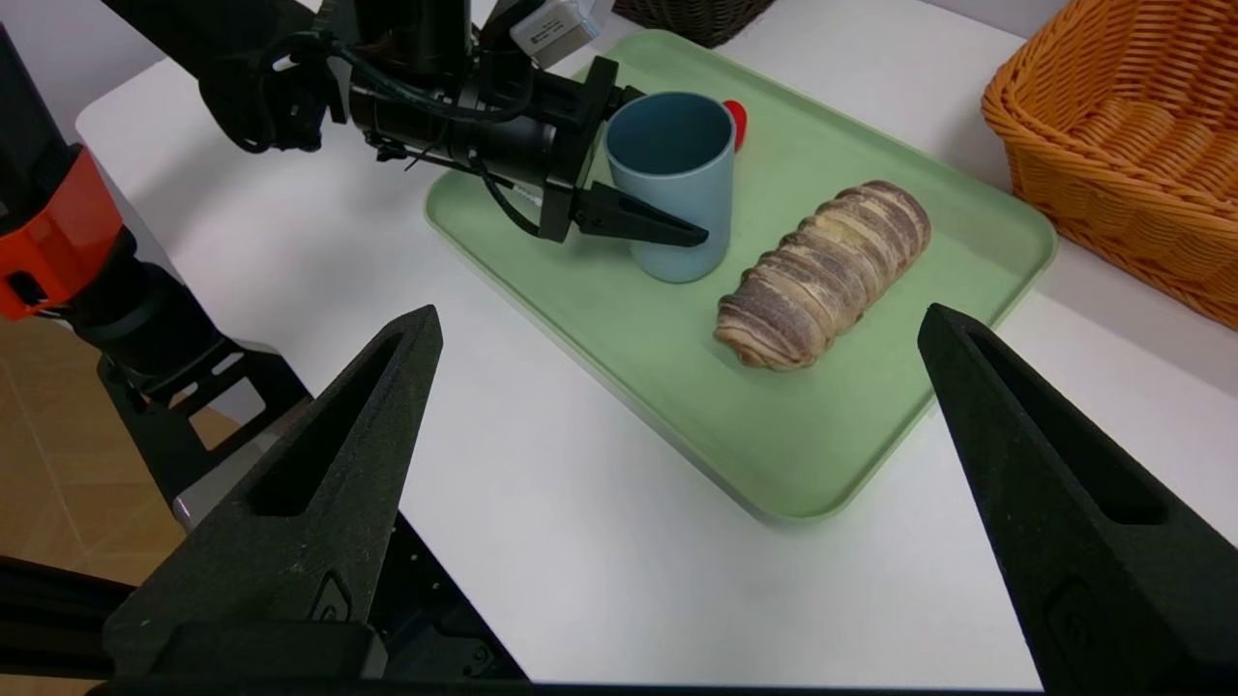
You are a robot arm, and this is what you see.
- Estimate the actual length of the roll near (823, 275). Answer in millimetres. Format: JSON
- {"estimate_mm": 149}
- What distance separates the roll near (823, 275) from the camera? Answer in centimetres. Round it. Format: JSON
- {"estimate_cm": 36}
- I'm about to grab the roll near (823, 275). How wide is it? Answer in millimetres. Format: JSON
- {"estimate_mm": 68}
